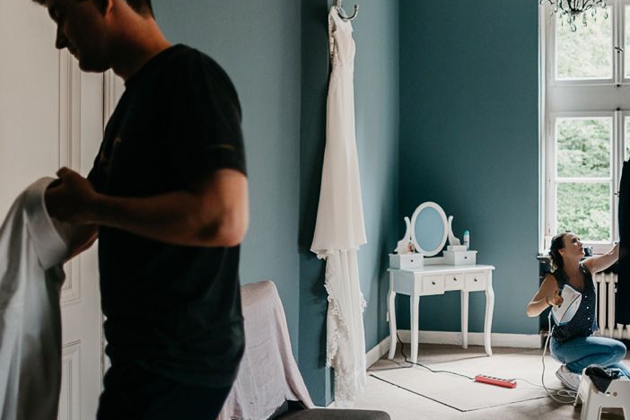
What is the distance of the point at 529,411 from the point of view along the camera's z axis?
198 inches

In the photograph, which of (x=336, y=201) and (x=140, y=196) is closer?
(x=140, y=196)

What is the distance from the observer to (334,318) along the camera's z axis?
4.41 m

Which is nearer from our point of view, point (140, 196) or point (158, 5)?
point (140, 196)

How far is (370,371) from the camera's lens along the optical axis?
6.04 m

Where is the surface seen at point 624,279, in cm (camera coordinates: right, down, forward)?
(183, 41, 526)

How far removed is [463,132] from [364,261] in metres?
1.57

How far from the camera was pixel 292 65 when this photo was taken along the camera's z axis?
4289mm

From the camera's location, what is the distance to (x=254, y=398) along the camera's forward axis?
284cm

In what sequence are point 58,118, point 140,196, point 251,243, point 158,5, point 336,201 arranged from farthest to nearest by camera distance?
point 336,201
point 251,243
point 158,5
point 58,118
point 140,196

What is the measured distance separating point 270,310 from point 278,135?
1272 millimetres

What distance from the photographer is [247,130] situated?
3649mm

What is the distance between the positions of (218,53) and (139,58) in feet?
6.26

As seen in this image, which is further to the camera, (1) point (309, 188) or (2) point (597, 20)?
(2) point (597, 20)

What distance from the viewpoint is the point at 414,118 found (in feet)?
23.5

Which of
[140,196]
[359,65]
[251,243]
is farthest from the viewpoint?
[359,65]

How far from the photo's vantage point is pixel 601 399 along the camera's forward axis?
15.5 feet

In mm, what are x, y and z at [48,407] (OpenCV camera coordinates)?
(-479, 355, 1625)

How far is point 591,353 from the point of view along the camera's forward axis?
5.02 m

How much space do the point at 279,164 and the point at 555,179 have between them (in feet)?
11.6

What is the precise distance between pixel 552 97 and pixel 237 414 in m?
4.98

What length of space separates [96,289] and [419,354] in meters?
4.40

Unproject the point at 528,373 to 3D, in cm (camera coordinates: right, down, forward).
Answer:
(142, 109, 597)
